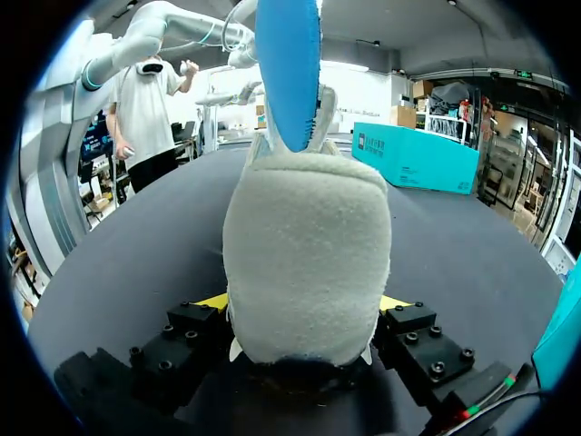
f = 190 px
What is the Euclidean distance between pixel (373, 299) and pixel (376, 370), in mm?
76 millimetres.

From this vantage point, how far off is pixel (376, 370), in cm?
9.1 centimetres.

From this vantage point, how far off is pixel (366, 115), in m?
3.572 metres.

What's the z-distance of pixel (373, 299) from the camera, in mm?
64 millimetres.

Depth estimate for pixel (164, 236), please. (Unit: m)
0.210 metres.

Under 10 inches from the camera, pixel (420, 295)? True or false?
True.

